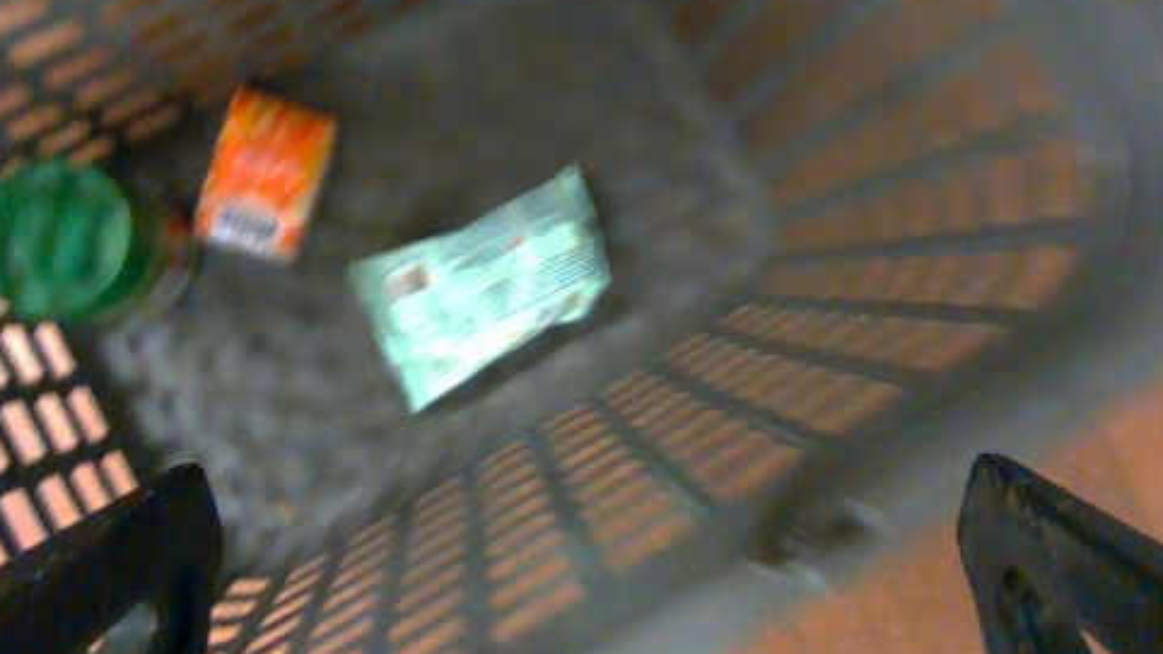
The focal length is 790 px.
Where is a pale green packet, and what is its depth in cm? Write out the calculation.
Location: (466, 290)
Edges: (466, 228), (521, 343)
Size in the image = √((521 - 466)² + (343 - 228)²) = 127 px
Real size ≈ 6.5 cm
Distance from the camera = focal length · real size / size in the image = 790 · 6.5 / 127 = 40.4 cm
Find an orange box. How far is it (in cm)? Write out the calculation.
Location: (281, 133)
Edges: (241, 249), (289, 104)
Size in the image = √((289 - 241)² + (249 - 104)²) = 153 px
Real size ≈ 7.7 cm
Distance from the camera = focal length · real size / size in the image = 790 · 7.7 / 153 = 39.8 cm
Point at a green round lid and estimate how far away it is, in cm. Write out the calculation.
Location: (54, 252)
Edges: (9, 177), (98, 310)
Size in the image = √((98 - 9)² + (310 - 177)²) = 160 px
Real size ≈ 6.7 cm
Distance from the camera = focal length · real size / size in the image = 790 · 6.7 / 160 = 33.1 cm
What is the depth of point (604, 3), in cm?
45.2
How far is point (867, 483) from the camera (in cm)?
19.2
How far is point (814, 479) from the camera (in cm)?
20.3
